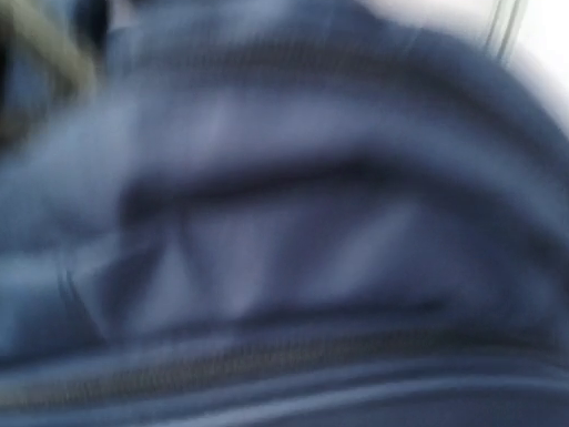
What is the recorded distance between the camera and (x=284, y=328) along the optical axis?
12.4 centimetres

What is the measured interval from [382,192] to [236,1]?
0.178 feet

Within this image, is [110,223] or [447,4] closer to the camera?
[110,223]

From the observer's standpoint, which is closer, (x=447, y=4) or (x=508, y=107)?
(x=508, y=107)

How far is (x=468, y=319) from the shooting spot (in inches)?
4.99

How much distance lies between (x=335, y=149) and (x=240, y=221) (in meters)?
0.03

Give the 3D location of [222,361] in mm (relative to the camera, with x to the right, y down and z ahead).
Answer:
(-14, 33, 123)

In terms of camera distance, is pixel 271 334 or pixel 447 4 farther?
pixel 447 4

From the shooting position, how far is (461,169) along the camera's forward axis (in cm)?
12.1

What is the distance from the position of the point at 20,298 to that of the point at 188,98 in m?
0.06

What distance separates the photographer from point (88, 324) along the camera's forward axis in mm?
125

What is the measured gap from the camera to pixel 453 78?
0.12m

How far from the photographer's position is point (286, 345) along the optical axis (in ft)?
0.40

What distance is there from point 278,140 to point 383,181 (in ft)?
0.08

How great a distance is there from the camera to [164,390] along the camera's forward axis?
0.406ft

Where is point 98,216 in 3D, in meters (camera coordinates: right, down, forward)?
(-0.040, 0.001, 0.118)

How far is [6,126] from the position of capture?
0.511ft

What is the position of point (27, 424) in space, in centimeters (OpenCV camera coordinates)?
(-6.5, 5.4, 13.0)

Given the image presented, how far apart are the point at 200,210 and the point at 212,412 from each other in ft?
0.15

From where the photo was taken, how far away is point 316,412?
0.393 ft
